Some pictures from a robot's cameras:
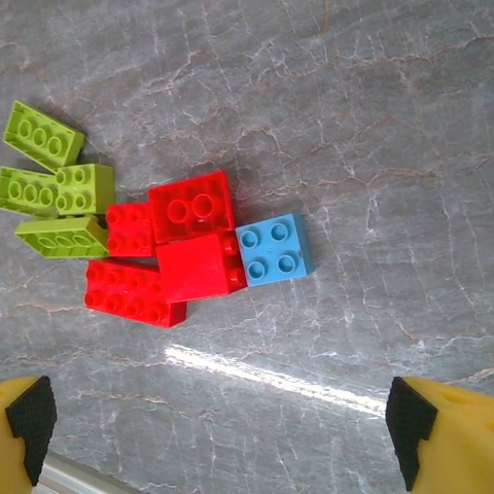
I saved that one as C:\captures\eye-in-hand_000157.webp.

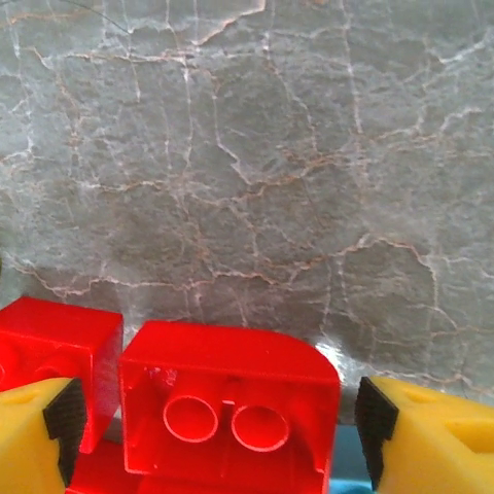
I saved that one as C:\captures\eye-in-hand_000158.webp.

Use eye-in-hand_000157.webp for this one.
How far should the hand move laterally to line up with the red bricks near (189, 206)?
1.6 centimetres left

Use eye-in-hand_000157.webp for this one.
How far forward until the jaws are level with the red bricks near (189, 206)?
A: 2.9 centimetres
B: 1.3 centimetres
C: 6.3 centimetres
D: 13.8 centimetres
D

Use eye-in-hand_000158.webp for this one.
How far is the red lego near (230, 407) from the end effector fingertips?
0.5 centimetres

